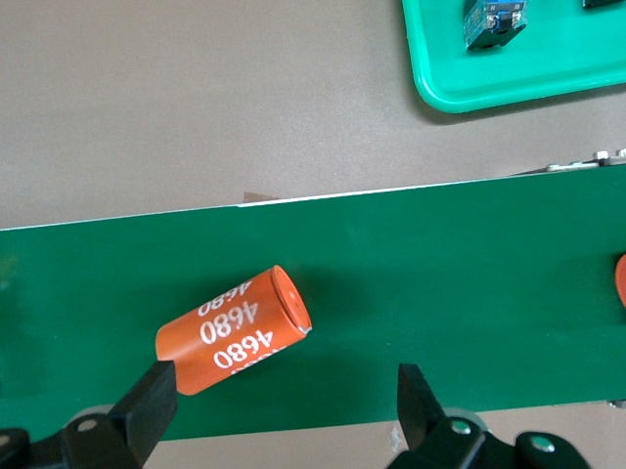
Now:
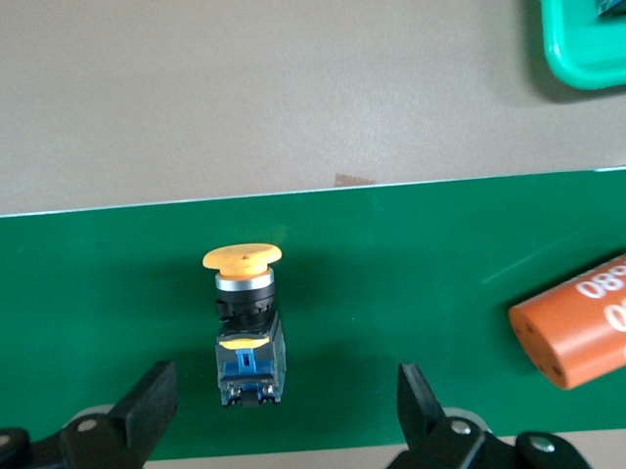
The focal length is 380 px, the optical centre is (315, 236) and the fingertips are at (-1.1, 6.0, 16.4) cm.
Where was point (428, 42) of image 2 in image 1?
[321, 74]
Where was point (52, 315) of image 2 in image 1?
out of view
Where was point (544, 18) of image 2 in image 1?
[411, 54]
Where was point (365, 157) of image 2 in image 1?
[269, 177]
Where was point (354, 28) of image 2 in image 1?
[255, 64]
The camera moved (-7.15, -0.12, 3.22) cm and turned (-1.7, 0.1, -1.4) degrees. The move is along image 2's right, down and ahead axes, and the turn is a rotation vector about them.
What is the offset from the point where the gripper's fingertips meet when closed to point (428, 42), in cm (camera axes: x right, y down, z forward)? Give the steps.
In image 1: (321, 74)
Lens distortion: small
Without the rotation = (321, 74) rotated by (1.7, -0.1, 1.4) degrees = (325, 61)
Disparity in x = 325 − 428 = -103 px
Pixels from centre = 325 − 315 = 10 px
Depth = (focal length × move right − pixels from centre × move ahead) / disparity = (380 × (-7.15) − 10 × 3.22) / (-103) = (-2717 − 32.2) / (-103) = -2749.2 / (-103) = 26.7 cm
Right of the camera ≈ 8.1 cm
Down from the camera ≈ -13.8 cm
From the fingertips = (right, down, depth) − fingertips = (8.1, -13.8, 26.7) − (-1.1, 6.0, 16.4) = (9.2, -19.8, 10.3) cm
Would closing now pinch that exact spot? no
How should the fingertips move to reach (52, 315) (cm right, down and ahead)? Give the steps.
In image 1: out of view, so can't triangulate
Estimated depth ≈ 20.7 cm
Right of the camera ≈ -14.5 cm
Down from the camera ≈ 4.4 cm
From the fingertips = (right, down, depth) − fingertips = (-14.5, 4.4, 20.7) − (-1.1, 6.0, 16.4) = (-13.4, -1.6, 4.3) cm
Would closing now pinch that exact spot? no
